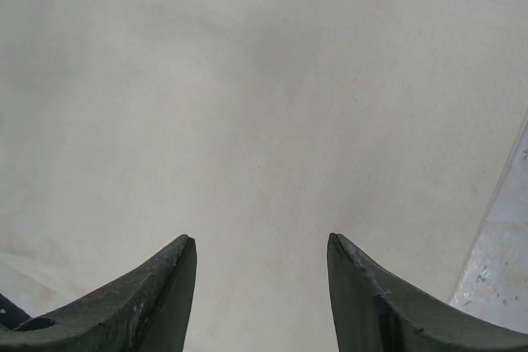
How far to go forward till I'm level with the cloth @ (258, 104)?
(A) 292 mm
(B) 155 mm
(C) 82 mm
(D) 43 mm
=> (B)
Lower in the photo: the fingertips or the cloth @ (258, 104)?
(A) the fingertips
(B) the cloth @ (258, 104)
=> (A)
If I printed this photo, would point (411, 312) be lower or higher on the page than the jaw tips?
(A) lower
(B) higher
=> (A)
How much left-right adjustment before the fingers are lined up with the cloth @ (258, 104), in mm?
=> Left 5 mm
